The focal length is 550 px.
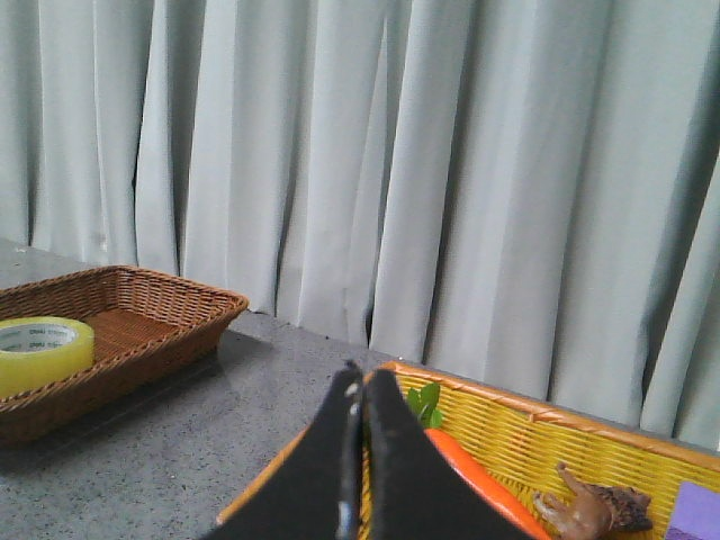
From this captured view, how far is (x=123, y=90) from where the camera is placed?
0.85 m

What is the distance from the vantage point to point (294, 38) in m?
0.75

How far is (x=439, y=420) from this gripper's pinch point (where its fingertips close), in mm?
433

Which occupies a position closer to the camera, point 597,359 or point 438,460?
point 438,460

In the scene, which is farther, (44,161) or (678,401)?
(44,161)

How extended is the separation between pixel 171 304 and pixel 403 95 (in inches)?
16.08

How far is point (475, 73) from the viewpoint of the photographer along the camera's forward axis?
0.67 metres

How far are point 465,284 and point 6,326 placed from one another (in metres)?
0.52

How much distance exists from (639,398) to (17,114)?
1.06 metres

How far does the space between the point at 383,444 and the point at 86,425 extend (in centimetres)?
52.7

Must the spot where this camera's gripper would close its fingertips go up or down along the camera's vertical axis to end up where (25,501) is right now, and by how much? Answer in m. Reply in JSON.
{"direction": "down", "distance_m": 0.152}

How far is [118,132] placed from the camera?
0.87 meters

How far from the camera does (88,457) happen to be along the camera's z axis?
0.48 metres

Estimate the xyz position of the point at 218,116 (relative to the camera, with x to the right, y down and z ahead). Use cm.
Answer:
(-20.9, -20.4, 79.4)

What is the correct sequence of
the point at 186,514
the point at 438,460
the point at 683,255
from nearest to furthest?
the point at 438,460 → the point at 186,514 → the point at 683,255

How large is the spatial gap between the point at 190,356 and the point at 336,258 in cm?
22.9

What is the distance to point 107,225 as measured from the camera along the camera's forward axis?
3.023 feet

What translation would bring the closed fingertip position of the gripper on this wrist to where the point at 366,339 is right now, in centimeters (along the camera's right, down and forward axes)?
(0.2, 8.2, 65.9)

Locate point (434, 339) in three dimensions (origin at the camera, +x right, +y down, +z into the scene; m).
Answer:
(0.096, 0.111, 0.754)

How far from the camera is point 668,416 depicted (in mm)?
639

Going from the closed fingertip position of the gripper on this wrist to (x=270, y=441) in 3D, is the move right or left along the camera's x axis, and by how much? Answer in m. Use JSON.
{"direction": "left", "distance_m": 0.091}

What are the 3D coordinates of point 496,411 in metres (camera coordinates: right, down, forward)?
(0.127, 0.146, 0.530)

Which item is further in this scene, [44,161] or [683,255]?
[44,161]

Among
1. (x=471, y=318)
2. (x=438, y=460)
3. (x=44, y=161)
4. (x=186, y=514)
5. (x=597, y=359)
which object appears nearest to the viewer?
(x=438, y=460)

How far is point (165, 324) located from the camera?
0.73 meters

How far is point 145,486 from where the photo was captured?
453 mm

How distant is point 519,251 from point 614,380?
0.19 m
